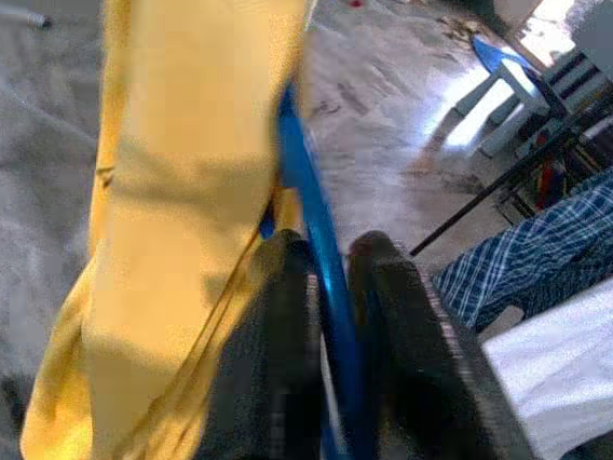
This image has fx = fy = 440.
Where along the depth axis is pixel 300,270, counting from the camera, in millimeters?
About 77 millimeters.

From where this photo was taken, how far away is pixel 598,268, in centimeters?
About 46.8 centimeters.

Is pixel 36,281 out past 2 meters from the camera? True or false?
False.

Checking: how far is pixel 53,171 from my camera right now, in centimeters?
About 92.4 centimeters.

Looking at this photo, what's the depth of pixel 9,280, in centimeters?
About 78.5 centimeters.

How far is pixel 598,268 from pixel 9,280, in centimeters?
About 91.2 centimeters.

